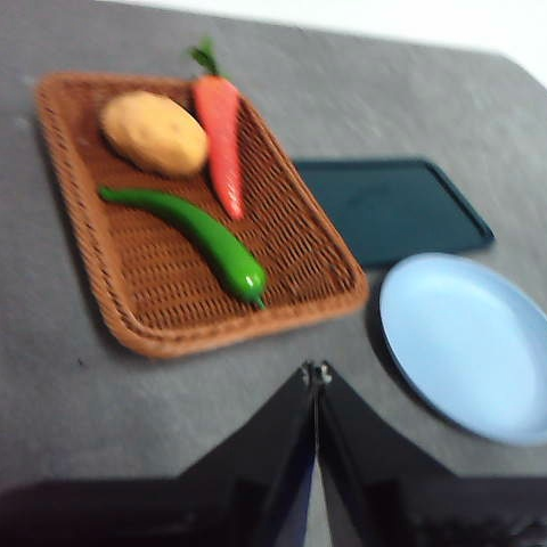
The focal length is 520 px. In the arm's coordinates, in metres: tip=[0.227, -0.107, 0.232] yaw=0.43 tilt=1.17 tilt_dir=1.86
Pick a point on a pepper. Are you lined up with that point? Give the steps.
Pepper: at (220, 246)
Going straight down, the gripper lands: below the picture
Gap right in the picture ≈ -0.020 m
Gap up in the picture ≈ 0.227 m
Picture right, in the arm's axes = (cos(yaw), sin(yaw)) = (cos(0.43), sin(0.43)) = (0.909, 0.417)
Picture up, in the arm's axes = (-sin(yaw), cos(yaw)) = (-0.417, 0.909)
Move = gap right × picture right + gap up × picture up = -0.020 × (0.909, 0.417) + 0.227 × (-0.417, 0.909) = (-0.113, 0.198) m
Goal = tip + move = (0.227, -0.107) + (-0.113, 0.198) = (0.114, 0.091) m
Distance to move = √((-0.113)² + 0.198²) = 0.228 m
Lined up (within 0.02 m)? 0.228 ≥ 0.02, so no
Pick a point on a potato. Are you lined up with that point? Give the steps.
Potato: at (154, 133)
Going straight down, the gripper lands: below the picture
Gap right in the picture ≈ -0.092 m
Gap up in the picture ≈ 0.312 m
Picture right, in the arm's axes = (cos(yaw), sin(yaw)) = (cos(0.43), sin(0.43)) = (0.909, 0.417)
Picture up, in the arm's axes = (-sin(yaw), cos(yaw)) = (-0.417, 0.909)
Move = gap right × picture right + gap up × picture up = -0.092 × (0.909, 0.417) + 0.312 × (-0.417, 0.909) = (-0.214, 0.245) m
Goal = tip + move = (0.227, -0.107) + (-0.214, 0.245) = (0.013, 0.138) m
Distance to move = √((-0.214)² + 0.245²) = 0.325 m
Lined up (within 0.02 m)? 0.325 ≥ 0.02, so no
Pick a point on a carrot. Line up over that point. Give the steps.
Carrot: at (219, 136)
Going straight down, the gripper lands: below the picture
Gap right in the picture ≈ -0.042 m
Gap up in the picture ≈ 0.346 m
Picture right, in the arm's axes = (cos(yaw), sin(yaw)) = (cos(0.43), sin(0.43)) = (0.909, 0.417)
Picture up, in the arm's axes = (-sin(yaw), cos(yaw)) = (-0.417, 0.909)
Move = gap right × picture right + gap up × picture up = -0.042 × (0.909, 0.417) + 0.346 × (-0.417, 0.909) = (-0.182, 0.297) m
Goal = tip + move = (0.227, -0.107) + (-0.182, 0.297) = (0.045, 0.190) m
Distance to move = √((-0.182)² + 0.297²) = 0.348 m
Already lined up (within 0.02 m)? 0.348 ≥ 0.02, so no
